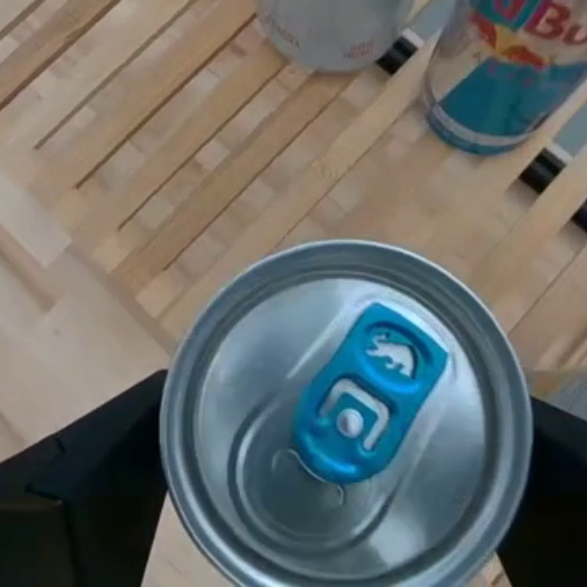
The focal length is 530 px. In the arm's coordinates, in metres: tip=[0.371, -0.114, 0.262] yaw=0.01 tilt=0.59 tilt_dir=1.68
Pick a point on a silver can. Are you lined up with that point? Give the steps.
Silver can: at (346, 424)
Going straight down, the gripper lands at: (319, 387)
Error right in the image ≈ 0.003 m
Error up in the image ≈ -0.007 m
Image right, in the arm's axes = (cos(yaw), sin(yaw)) = (cos(0.01), sin(0.01)) = (1.000, 0.010)
Image up, in the arm's axes = (-sin(yaw), cos(yaw)) = (-0.010, 1.000)
Move = error right · image right + error up · image up = 0.003 · (1.000, 0.010) + (-0.007) · (-0.010, 1.000) = (0.003, -0.007) m
Target = tip + move = (0.371, -0.114) + (0.003, -0.007) = (0.374, -0.121) m
Length of the move = √(0.003² + (-0.007)²) = 0.008 m
Lined up (within 0.02 m)? 0.008 < 0.02, so yes
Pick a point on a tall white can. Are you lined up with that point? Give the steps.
Tall white can: at (331, 33)
Going straight down, the gripper lands at: (319, 387)
Error right in the image ≈ 0.009 m
Error up in the image ≈ 0.139 m
Image right, in the arm's axes = (cos(yaw), sin(yaw)) = (cos(0.01), sin(0.01)) = (1.000, 0.010)
Image up, in the arm's axes = (-sin(yaw), cos(yaw)) = (-0.010, 1.000)
Move = error right · image right + error up · image up = 0.009 · (1.000, 0.010) + 0.139 · (-0.010, 1.000) = (0.008, 0.139) m
Target = tip + move = (0.371, -0.114) + (0.008, 0.139) = (0.379, 0.025) m
Length of the move = √(0.008² + 0.139²) = 0.139 m
Lined up (within 0.02 m)? 0.139 ≥ 0.02, so no
